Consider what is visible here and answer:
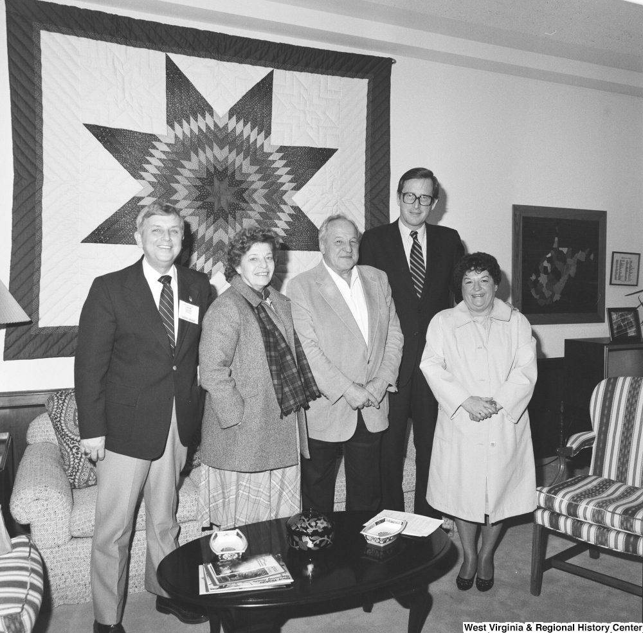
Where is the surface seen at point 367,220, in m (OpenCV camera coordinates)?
(0.28, -0.60, 3.64)

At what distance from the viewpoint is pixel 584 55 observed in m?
4.04

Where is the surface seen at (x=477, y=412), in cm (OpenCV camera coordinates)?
(65, 40, 246)

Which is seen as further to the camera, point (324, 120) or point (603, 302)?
point (603, 302)

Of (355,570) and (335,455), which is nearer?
(355,570)

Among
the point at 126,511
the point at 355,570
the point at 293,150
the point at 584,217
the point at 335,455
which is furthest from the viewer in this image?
the point at 584,217

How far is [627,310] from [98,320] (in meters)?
3.99

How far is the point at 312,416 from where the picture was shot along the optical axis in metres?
2.51

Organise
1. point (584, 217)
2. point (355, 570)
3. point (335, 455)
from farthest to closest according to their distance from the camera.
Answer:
point (584, 217) > point (335, 455) > point (355, 570)

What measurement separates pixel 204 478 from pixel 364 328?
36.2 inches

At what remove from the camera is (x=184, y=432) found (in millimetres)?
2244

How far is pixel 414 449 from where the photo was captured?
11.2 ft

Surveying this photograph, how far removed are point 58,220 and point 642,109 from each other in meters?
4.36

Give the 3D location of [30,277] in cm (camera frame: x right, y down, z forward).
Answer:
(-145, -19, 293)

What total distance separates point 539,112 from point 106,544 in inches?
154

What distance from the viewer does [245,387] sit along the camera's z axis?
2.26 metres

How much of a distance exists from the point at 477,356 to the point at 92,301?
1574mm

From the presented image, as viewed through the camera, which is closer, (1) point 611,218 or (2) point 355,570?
(2) point 355,570

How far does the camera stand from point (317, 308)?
2551 millimetres

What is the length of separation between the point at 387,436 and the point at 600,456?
1036mm

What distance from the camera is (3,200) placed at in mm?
2891

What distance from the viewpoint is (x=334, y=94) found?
139 inches

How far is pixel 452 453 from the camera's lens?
255 centimetres
